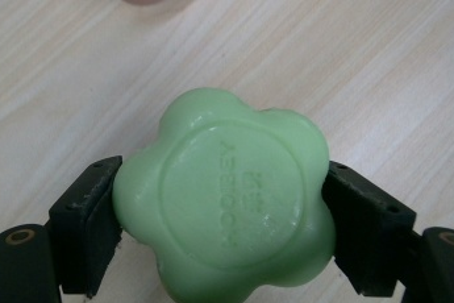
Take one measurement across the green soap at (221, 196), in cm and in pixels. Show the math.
Physical size ≈ 5.9 cm
Endpoints: (126, 231), (327, 158)
Size in the image = sqrt((327 - 126)^2 + (231 - 158)^2) = 214 px
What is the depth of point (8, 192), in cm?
14.4
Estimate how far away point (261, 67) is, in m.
0.149
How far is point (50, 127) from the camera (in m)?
0.147
